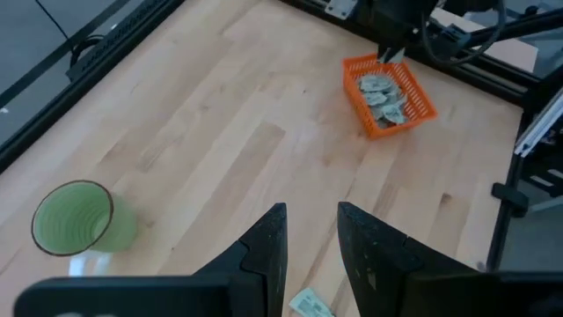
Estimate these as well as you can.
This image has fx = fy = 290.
Q: Shift the hand to face the green cup at (84,220): how much over and up or down? Round it.
A: Adjust 11 in left and 6 in down.
Q: Given the gripper's current pointing direction, how far ahead of the fingertips is the green cup at (84,220)? Round it.
A: Looks like 9 in.
